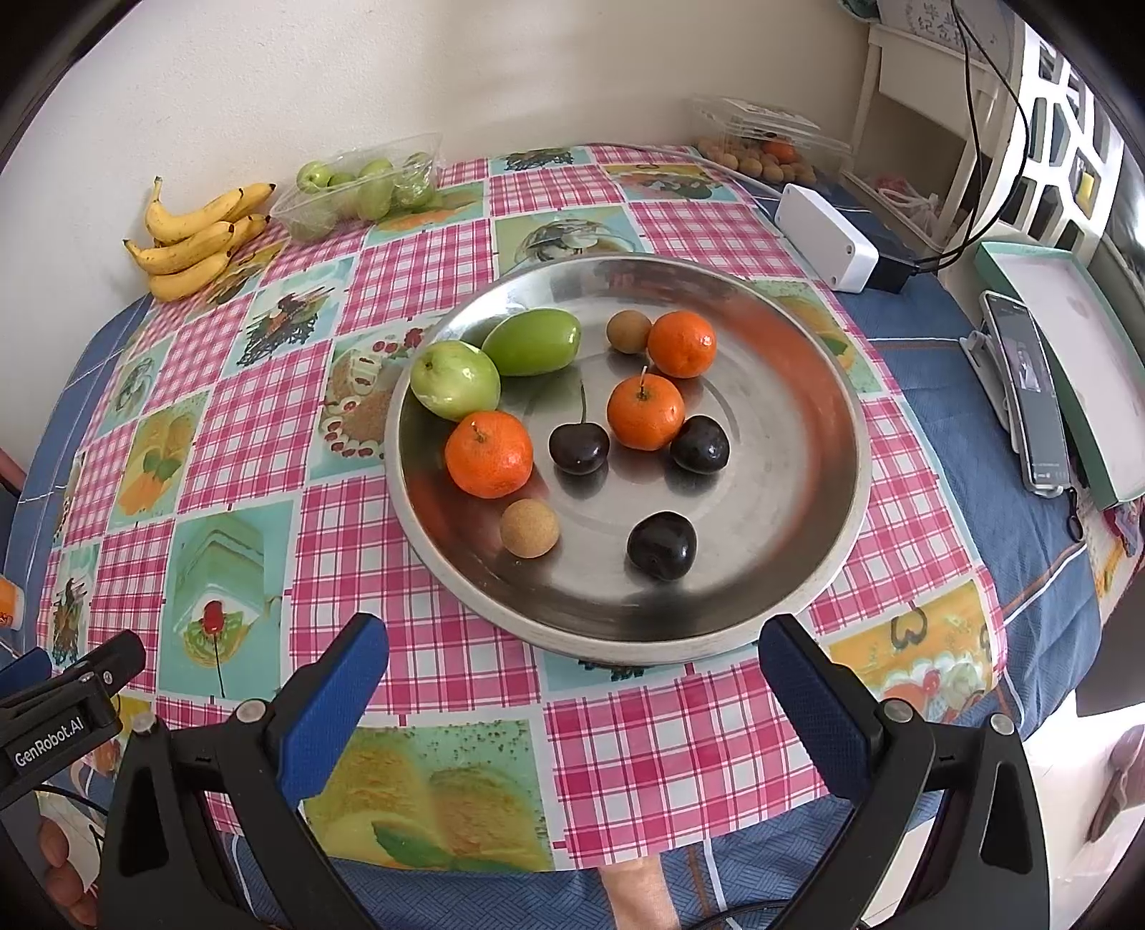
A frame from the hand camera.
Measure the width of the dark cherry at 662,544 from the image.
about 28 millimetres
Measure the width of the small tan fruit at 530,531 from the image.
about 24 millimetres
